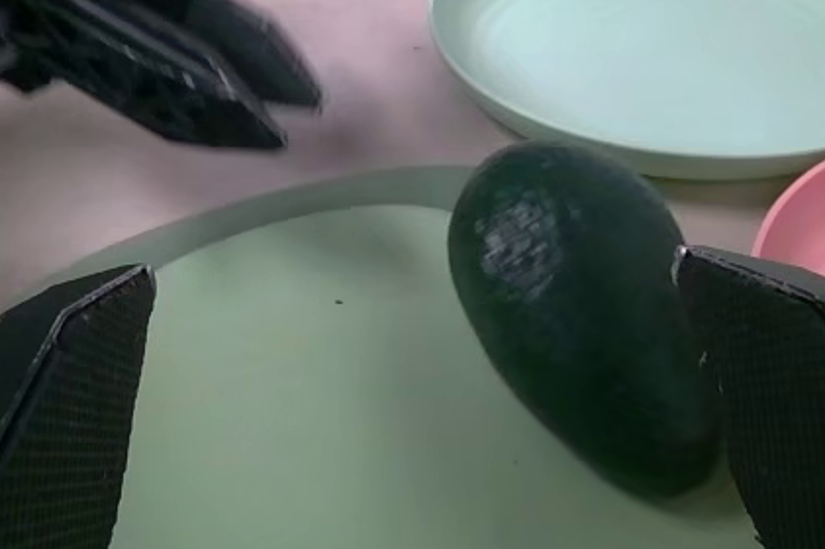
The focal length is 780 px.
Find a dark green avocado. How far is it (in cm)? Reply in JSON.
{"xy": [561, 242], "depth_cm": 17.7}
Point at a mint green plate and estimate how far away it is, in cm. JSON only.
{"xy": [700, 40], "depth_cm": 30.9}
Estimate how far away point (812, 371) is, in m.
0.073
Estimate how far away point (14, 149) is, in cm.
31.7
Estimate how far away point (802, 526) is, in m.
0.075
